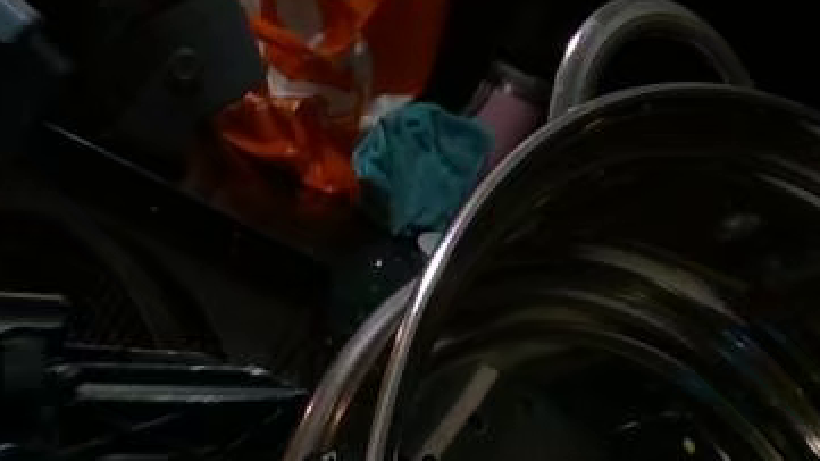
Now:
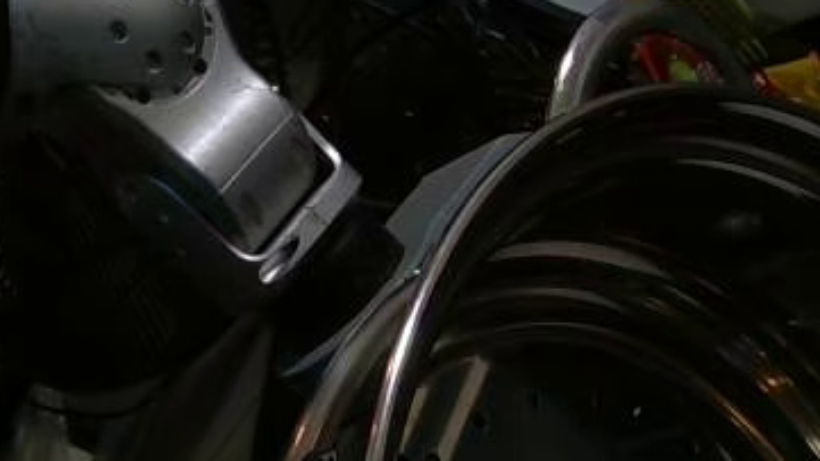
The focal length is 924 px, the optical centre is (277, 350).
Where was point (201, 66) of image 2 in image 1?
moved
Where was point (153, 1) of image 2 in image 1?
moved
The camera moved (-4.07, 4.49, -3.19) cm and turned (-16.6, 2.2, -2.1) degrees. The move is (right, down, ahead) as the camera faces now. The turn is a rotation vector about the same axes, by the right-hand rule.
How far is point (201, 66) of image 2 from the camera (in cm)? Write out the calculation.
In image 1: it moved, so can't triangulate
Estimated depth ~ 27.1 cm
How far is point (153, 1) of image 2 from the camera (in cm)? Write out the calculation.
In image 1: it moved, so can't triangulate
Estimated depth ~ 25.7 cm
